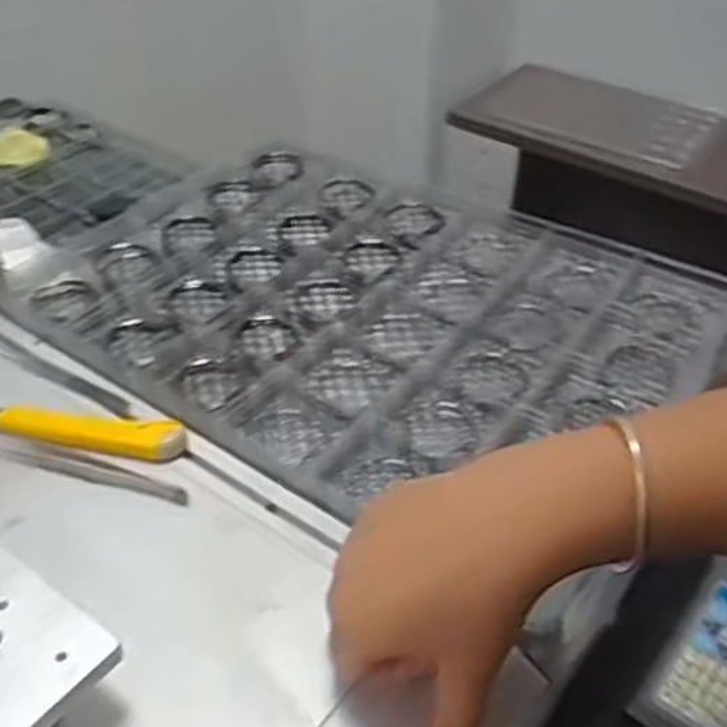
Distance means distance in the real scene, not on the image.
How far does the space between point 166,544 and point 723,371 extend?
0.345m

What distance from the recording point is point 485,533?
0.339m

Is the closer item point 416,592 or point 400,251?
point 416,592

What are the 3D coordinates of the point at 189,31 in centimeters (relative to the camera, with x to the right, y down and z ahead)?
(-33.9, -64.5, 164.7)

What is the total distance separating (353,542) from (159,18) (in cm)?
152.6

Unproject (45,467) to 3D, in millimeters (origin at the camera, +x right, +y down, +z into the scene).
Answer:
(-176, 57, 478)

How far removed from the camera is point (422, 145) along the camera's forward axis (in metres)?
1.576

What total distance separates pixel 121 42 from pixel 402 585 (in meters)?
1.574

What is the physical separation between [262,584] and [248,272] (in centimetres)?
29.3

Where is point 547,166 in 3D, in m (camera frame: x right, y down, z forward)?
(0.319, -0.341, 1.469)

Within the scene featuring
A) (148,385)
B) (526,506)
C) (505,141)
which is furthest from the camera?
(505,141)

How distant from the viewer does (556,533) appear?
0.332 metres

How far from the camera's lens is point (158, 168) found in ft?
3.347

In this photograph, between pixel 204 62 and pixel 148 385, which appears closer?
pixel 148 385

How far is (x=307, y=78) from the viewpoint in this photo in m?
1.651

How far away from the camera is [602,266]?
61.4 centimetres

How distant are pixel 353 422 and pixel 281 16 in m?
1.302

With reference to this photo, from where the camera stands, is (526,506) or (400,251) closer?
(526,506)

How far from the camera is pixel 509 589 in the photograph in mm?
338

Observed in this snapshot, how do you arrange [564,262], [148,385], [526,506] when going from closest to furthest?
[526,506]
[148,385]
[564,262]

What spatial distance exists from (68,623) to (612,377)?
0.338 m

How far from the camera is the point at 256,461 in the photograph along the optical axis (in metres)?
0.489

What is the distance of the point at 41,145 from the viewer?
3.453 ft
